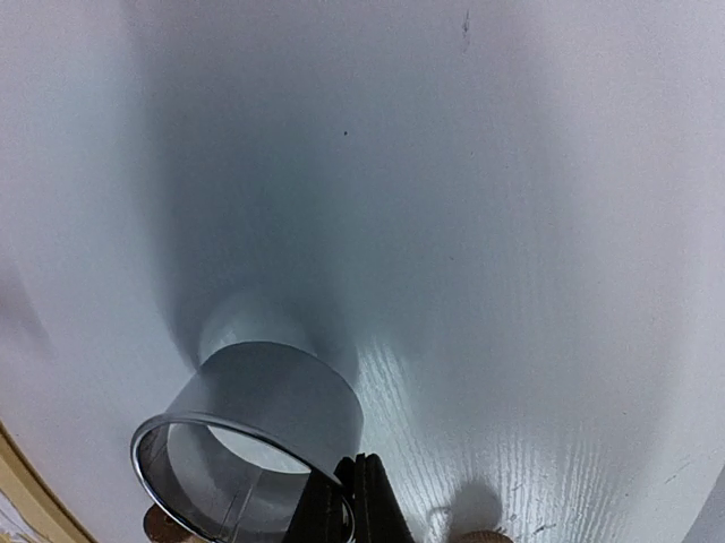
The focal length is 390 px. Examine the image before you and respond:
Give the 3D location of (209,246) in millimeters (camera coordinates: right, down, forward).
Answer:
(-42, -8, 108)

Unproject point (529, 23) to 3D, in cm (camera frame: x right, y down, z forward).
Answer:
(4.6, -6.6, 8.1)

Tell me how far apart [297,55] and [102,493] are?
23.1cm

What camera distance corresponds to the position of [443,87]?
9.0cm

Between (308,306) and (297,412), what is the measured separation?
0.036 meters

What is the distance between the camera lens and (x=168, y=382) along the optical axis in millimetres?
127

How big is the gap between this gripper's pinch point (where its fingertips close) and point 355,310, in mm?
44

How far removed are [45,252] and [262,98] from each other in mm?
98

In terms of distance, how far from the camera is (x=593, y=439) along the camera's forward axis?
0.129m

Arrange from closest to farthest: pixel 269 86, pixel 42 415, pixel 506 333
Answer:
1. pixel 269 86
2. pixel 506 333
3. pixel 42 415

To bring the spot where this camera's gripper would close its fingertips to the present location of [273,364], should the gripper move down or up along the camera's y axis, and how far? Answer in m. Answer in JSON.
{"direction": "up", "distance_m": 0.028}

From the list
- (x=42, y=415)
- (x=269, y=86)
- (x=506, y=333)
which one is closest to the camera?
(x=269, y=86)

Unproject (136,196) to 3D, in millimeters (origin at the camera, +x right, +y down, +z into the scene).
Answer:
(-65, -23, 103)

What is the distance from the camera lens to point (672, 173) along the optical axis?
3.62 inches

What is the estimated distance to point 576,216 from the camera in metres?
0.099

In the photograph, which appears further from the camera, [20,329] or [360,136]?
[20,329]

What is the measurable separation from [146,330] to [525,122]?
133 millimetres

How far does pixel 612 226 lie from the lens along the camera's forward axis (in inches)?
3.91

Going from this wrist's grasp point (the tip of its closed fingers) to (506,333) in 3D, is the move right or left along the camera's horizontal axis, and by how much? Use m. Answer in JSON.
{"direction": "right", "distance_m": 0.044}

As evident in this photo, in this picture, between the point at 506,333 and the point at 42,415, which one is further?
the point at 42,415

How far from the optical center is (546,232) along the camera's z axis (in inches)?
3.99

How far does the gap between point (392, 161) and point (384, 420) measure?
85 mm

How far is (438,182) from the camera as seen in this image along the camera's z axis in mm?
98

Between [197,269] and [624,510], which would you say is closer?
[197,269]

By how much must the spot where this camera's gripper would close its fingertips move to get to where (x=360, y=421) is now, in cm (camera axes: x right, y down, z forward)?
(0.0, -0.6, 1.8)

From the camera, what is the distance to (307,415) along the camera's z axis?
8.5 cm

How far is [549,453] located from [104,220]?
183 millimetres
